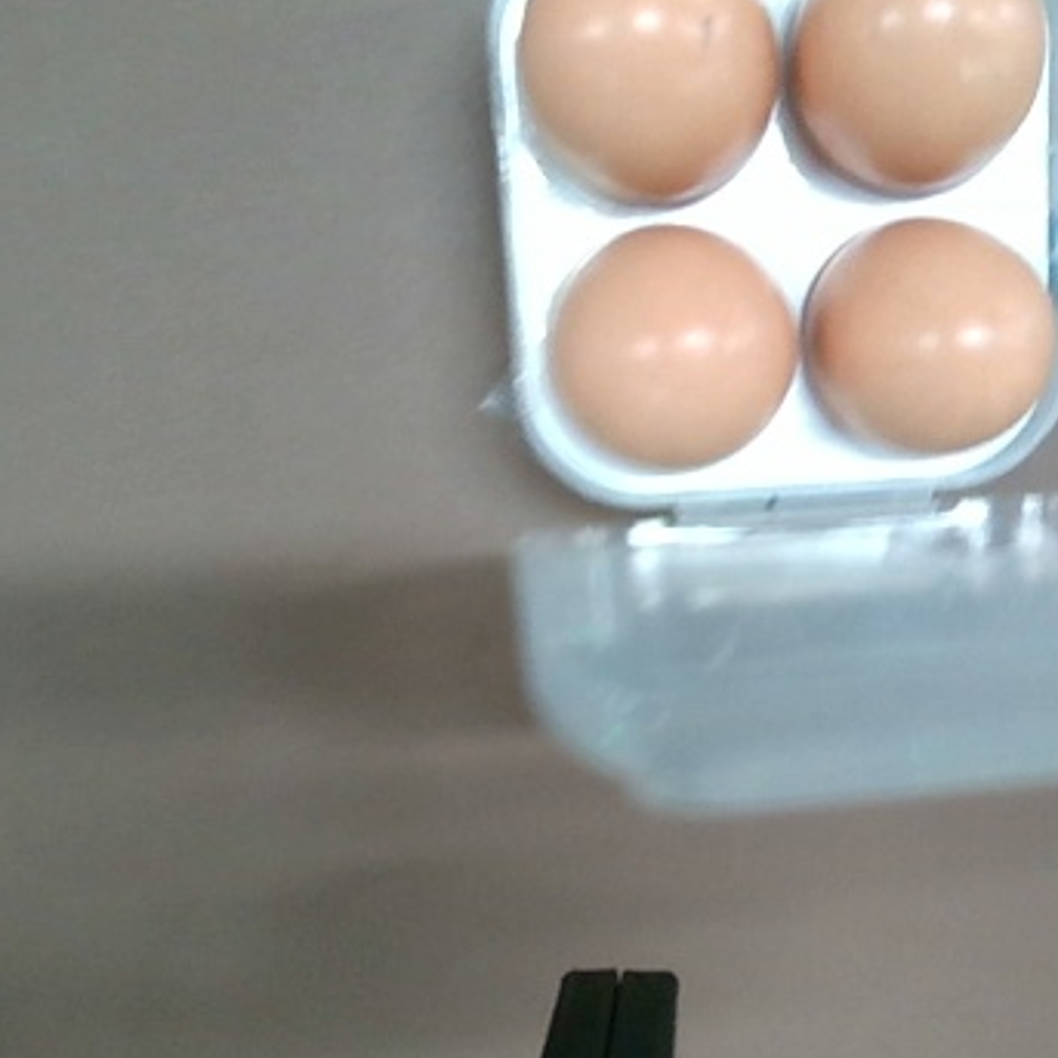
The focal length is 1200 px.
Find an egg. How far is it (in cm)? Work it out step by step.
Location: (920, 35)
Edge pixels: (801, 22), (1037, 81)
Size in pixels = √((1037 − 801)² + (81 − 22)²) = 243 px
True size ≈ 3.8 cm
Distance = focal length × true size / size in pixels = 1200 × 3.8 / 243 = 18.8 cm
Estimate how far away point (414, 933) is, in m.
0.259
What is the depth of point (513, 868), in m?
0.259
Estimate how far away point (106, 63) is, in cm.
21.8
